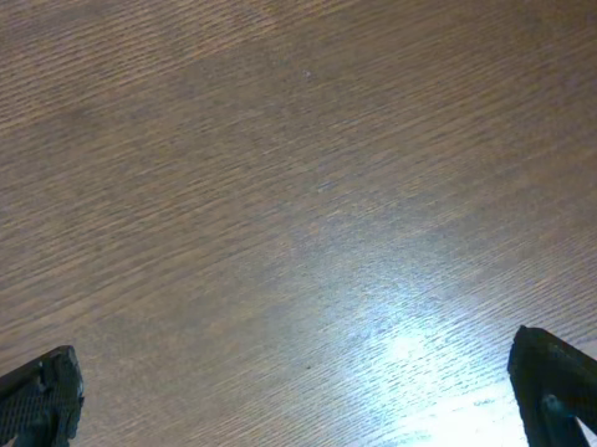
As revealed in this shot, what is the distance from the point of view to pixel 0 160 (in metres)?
0.187

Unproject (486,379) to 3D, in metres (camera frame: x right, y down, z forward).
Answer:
(0.127, 0.106, 0.280)

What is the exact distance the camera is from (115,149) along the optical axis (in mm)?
201

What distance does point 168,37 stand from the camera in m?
0.202

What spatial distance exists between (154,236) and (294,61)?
122 millimetres

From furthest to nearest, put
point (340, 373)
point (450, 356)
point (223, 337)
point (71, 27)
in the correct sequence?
point (450, 356), point (340, 373), point (223, 337), point (71, 27)

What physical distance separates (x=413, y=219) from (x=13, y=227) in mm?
221

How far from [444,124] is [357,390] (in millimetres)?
173

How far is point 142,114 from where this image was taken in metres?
0.203

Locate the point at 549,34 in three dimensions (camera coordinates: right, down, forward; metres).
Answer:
(0.158, -0.120, 0.262)

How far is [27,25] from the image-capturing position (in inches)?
7.26

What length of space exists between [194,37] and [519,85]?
7.89 inches

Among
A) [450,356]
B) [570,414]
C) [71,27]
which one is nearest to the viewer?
[570,414]

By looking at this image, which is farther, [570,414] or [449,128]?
[449,128]

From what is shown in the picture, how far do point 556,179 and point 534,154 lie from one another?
0.083 ft

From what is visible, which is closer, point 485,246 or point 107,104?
point 107,104

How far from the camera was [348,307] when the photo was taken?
0.808 feet

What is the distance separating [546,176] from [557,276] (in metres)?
0.070

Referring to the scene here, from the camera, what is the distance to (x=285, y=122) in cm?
22.3

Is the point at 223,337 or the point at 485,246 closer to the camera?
the point at 223,337

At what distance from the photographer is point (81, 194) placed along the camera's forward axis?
0.653 feet

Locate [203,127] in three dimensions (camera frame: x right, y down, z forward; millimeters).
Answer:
(-51, -51, 211)

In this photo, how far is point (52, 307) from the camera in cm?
20.1
